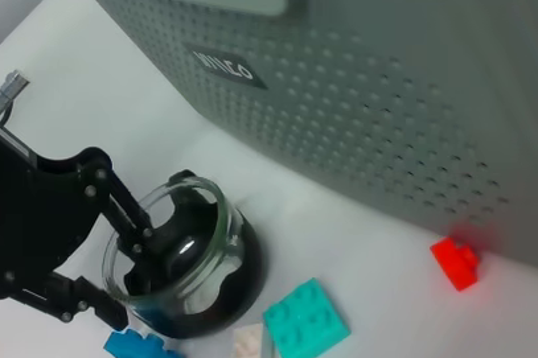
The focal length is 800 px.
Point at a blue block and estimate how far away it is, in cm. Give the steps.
Position in the image: (303, 322)
Opposite edges: (275, 344), (332, 305)
Span in pixels = √((332 - 275)² + (344 - 305)²) = 69 px
Physical span ≈ 3.2 cm
Distance from the camera = focal length · physical span / span in pixels = 800 · 3.2 / 69 = 37.1 cm
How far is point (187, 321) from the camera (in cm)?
38.5
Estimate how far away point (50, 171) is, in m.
0.384
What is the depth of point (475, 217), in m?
0.308
